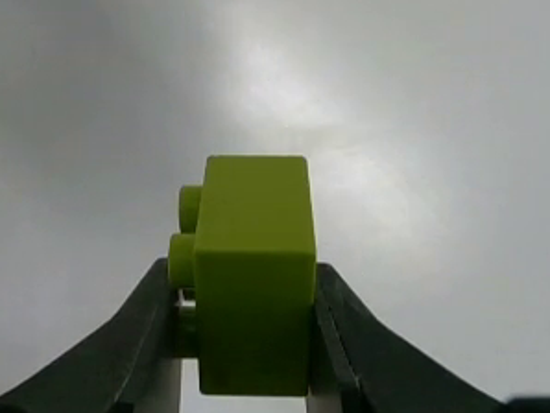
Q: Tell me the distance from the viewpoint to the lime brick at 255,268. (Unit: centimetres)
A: about 11.5 centimetres
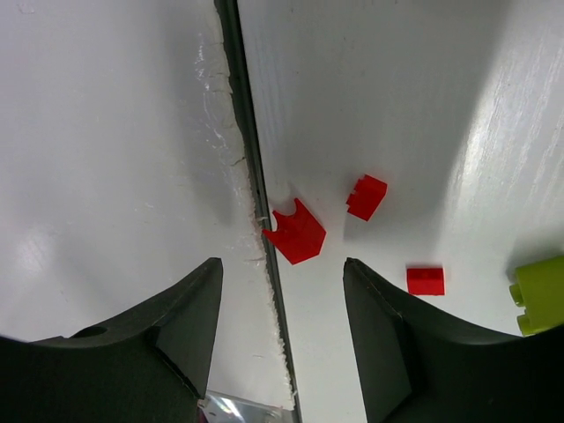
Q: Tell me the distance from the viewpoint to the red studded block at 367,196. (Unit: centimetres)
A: about 13.7 centimetres
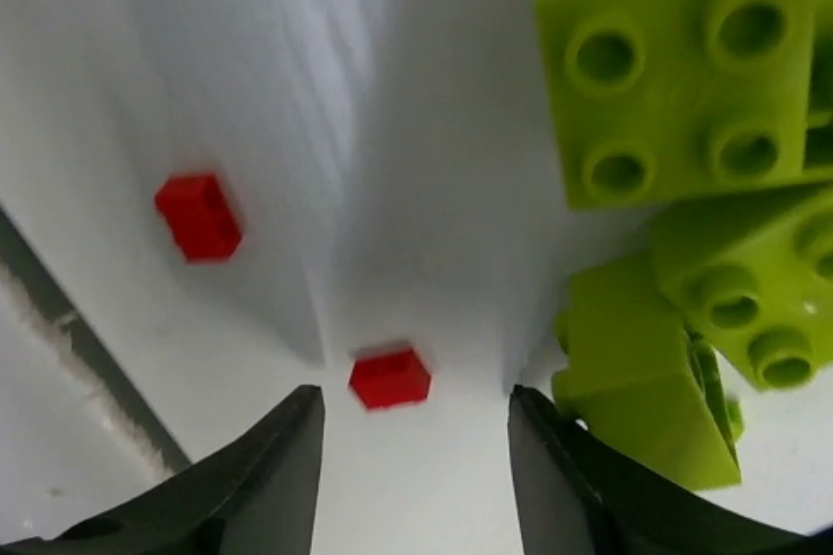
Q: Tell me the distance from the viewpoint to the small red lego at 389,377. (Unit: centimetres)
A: about 14.9 centimetres
